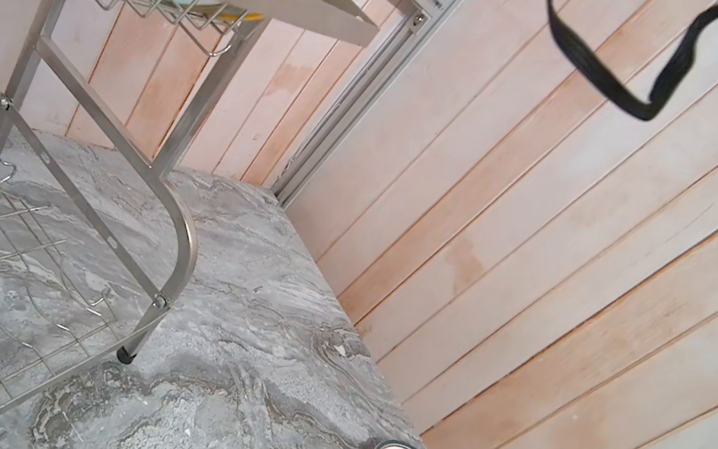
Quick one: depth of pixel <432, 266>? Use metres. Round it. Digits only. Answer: 0.78
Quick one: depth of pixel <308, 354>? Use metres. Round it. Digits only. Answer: 0.63
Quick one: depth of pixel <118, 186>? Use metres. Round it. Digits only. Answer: 0.57
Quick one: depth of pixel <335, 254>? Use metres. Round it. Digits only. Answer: 0.85
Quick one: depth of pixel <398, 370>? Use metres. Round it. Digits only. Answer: 0.78
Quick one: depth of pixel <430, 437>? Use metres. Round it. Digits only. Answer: 0.75
